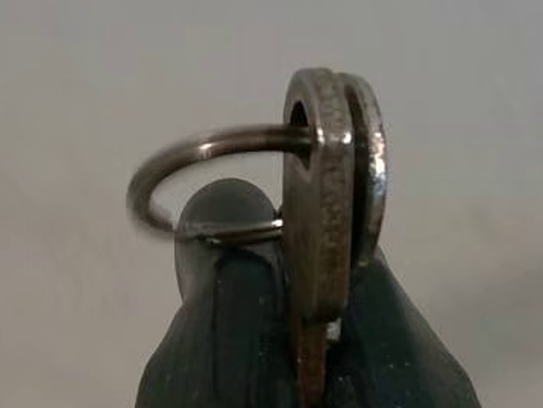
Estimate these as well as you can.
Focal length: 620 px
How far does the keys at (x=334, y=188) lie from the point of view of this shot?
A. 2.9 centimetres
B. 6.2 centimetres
B
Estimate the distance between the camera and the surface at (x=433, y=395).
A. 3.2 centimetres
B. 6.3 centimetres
B
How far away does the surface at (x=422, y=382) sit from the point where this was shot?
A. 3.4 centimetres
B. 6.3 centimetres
B
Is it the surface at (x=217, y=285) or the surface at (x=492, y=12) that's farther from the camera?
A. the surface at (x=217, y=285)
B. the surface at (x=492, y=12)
B
